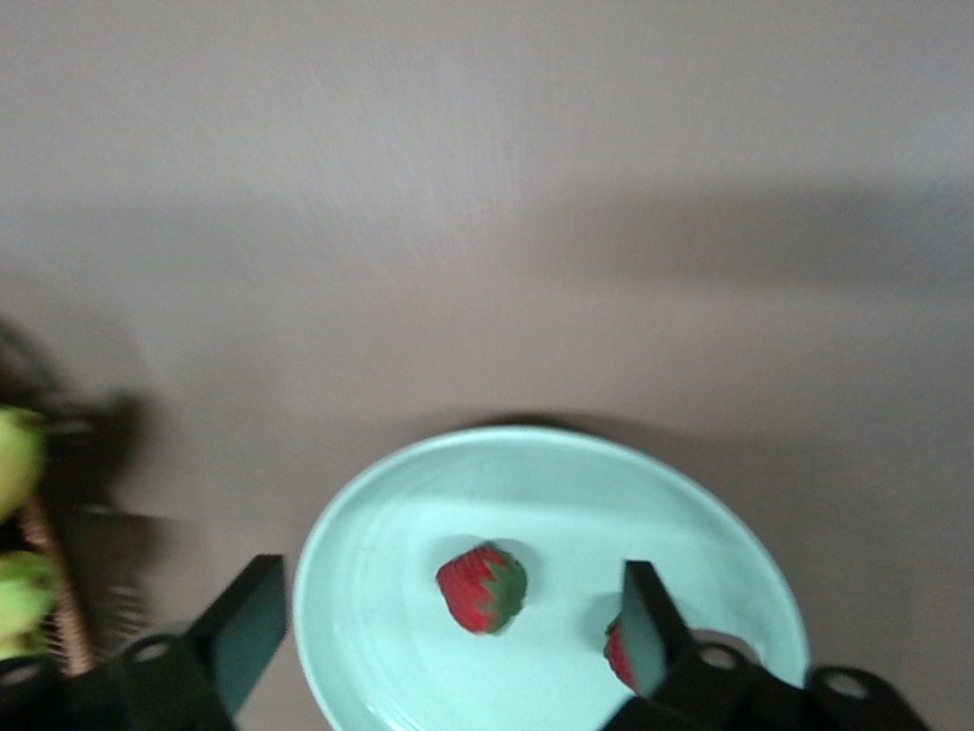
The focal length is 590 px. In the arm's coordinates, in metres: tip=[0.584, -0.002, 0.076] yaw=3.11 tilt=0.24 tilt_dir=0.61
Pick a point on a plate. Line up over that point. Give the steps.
Plate: pixel (576, 503)
Going straight down, the gripper lands at: (501, 487)
Error right in the image ≈ 0.029 m
Error up in the image ≈ -0.005 m
Image right, in the arm's axes = (cos(yaw), sin(yaw)) = (cos(3.11), sin(3.11)) = (-1.000, 0.032)
Image up, in the arm's axes = (-sin(yaw), cos(yaw)) = (-0.032, -1.000)
Move = error right × image right + error up × image up = 0.029 × (-1.000, 0.032) + (-0.005) × (-0.032, -1.000) = (-0.029, 0.006) m
New position = tip + move = (0.584, -0.002) + (-0.029, 0.006) = (0.555, 0.004) m
Distance to move = √((-0.029)² + 0.006²) = 0.030 m
Lined up before the move (within 0.02 m)? 0.030 ≥ 0.02, so no
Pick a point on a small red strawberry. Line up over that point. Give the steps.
Small red strawberry: pixel (481, 585)
Going straight down, the gripper lands at: (501, 487)
Error right in the image ≈ -0.006 m
Error up in the image ≈ -0.036 m
Image right, in the arm's axes = (cos(yaw), sin(yaw)) = (cos(3.11), sin(3.11)) = (-1.000, 0.032)
Image up, in the arm's axes = (-sin(yaw), cos(yaw)) = (-0.032, -1.000)
Move = error right × image right + error up × image up = -0.006 × (-1.000, 0.032) + (-0.036) × (-0.032, -1.000) = (0.007, 0.036) m
New position = tip + move = (0.584, -0.002) + (0.007, 0.036) = (0.591, 0.034) m
Distance to move = √(0.007² + 0.036²) = 0.037 m
Lined up before the move (within 0.02 m)? 0.037 ≥ 0.02, so no
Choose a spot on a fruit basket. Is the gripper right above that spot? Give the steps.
Fruit basket: pixel (32, 387)
Going straight down, the gripper lands at: (501, 487)
Error right in the image ≈ -0.220 m
Error up in the image ≈ 0.033 m
Image right, in the arm's axes = (cos(yaw), sin(yaw)) = (cos(3.11), sin(3.11)) = (-1.000, 0.032)
Image up, in the arm's axes = (-sin(yaw), cos(yaw)) = (-0.032, -1.000)
Move = error right × image right + error up × image up = -0.220 × (-1.000, 0.032) + 0.033 × (-0.032, -1.000) = (0.219, -0.040) m
New position = tip + move = (0.584, -0.002) + (0.219, -0.040) = (0.803, -0.042) m
Distance to move = √(0.219² + (-0.040)²) = 0.223 m
Lined up (within 0.02 m)? 0.223 ≥ 0.02, so no
